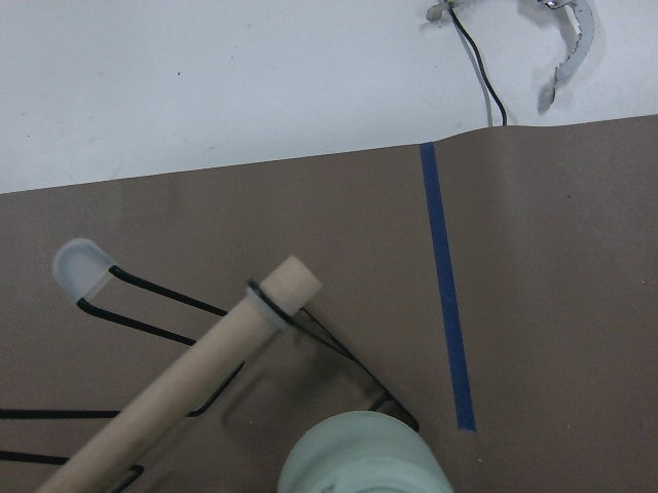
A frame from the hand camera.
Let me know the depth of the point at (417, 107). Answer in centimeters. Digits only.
46.7
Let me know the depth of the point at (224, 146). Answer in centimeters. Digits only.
48.6
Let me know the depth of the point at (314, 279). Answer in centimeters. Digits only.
14.0
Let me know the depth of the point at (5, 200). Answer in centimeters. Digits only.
37.1
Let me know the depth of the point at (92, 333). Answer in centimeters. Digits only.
33.0
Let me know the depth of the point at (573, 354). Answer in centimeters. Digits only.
29.1
